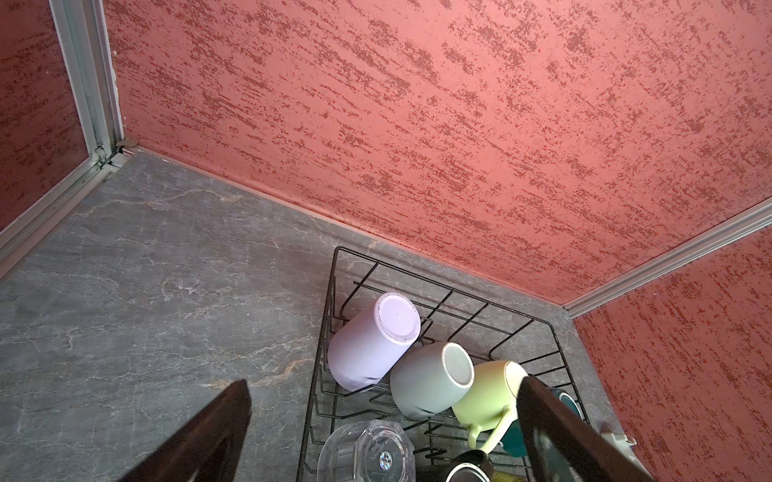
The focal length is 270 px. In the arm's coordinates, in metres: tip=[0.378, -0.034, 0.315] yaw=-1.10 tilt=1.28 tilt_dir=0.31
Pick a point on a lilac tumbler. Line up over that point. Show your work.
Lilac tumbler: pixel (372, 341)
Where the gripper would land: (245, 477)
Error right in the image: about 0.080 m
Error up in the image: about 0.104 m
Image right, in the arm's axes = (cos(yaw), sin(yaw)) = (cos(-1.10), sin(-1.10)) = (0.454, -0.891)
Image up, in the arm's axes = (-sin(yaw), cos(yaw)) = (0.891, 0.454)
Move = error right * image right + error up * image up = 0.080 * (0.454, -0.891) + 0.104 * (0.891, 0.454) = (0.129, -0.024) m
Goal = tip + move = (0.378, -0.034) + (0.129, -0.024) = (0.507, -0.058) m
Distance to move = sqrt(0.129^2 + (-0.024)^2) = 0.131 m
Lined up already (within 0.02 m)? 0.131 >= 0.02, so no
